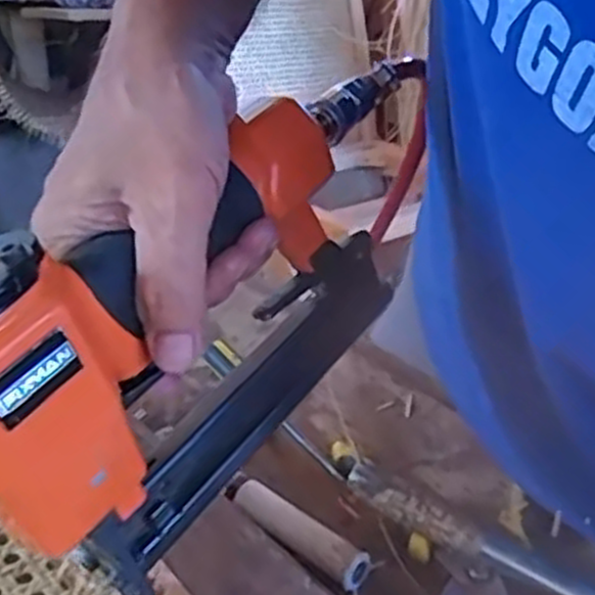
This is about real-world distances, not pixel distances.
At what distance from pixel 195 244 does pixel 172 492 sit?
0.362 feet

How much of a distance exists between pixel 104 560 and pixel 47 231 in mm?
131

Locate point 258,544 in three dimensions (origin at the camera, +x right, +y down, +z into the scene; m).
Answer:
(-0.019, 0.123, 0.431)

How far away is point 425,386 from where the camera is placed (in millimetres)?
673

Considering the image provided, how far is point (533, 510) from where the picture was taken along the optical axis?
1.757 ft

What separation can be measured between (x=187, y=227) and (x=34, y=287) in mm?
58

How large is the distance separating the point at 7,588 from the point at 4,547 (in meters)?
0.022

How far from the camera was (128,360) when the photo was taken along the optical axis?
31.9 cm

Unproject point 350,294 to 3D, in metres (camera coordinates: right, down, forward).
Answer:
(0.027, -0.002, 0.419)

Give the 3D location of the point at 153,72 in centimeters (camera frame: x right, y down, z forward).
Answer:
(-5.4, -8.4, 30.1)

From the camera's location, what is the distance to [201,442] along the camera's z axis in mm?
363

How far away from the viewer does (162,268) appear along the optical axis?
0.302 m

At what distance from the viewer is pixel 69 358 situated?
0.276 metres

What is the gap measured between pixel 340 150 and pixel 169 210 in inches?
68.06

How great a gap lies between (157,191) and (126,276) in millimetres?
36

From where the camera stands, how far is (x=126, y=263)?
0.310 m

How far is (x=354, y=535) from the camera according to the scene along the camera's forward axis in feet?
1.814

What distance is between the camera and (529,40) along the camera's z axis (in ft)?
0.720
